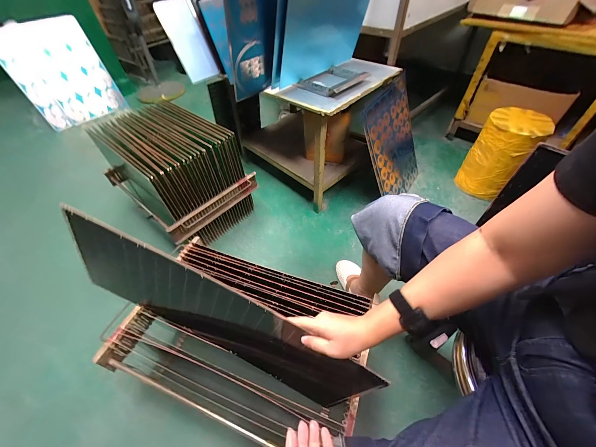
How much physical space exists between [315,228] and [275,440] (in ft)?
2.343

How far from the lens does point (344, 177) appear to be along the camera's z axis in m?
1.158

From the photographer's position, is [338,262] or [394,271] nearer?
[394,271]

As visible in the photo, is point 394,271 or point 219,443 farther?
point 219,443

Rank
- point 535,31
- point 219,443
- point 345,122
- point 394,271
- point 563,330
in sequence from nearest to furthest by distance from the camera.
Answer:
point 563,330 → point 394,271 → point 219,443 → point 345,122 → point 535,31

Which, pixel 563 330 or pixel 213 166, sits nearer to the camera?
pixel 563 330

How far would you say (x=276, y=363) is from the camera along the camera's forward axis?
0.580 meters

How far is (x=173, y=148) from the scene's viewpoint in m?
0.836

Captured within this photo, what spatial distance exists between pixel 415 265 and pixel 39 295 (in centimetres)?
124.1

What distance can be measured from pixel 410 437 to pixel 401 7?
1384 millimetres

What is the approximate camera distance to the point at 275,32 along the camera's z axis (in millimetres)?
642

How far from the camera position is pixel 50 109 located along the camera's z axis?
5.218 feet

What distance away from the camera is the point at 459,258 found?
0.334 metres

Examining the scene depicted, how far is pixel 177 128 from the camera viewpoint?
0.912 m

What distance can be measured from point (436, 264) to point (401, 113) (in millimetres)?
963

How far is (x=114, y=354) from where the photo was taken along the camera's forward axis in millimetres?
639

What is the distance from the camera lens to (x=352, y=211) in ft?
3.748

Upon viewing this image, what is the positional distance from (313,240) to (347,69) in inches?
25.80

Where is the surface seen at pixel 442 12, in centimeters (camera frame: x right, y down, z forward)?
(70.3, -103.1, 125.2)

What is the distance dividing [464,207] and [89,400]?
158.4cm

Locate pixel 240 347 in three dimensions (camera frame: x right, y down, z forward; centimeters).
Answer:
(-13.4, 29.3, 60.3)

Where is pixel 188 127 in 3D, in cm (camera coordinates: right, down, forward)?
(-38.8, -33.9, 90.9)

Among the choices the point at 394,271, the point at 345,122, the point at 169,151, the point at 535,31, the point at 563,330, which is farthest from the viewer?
the point at 535,31
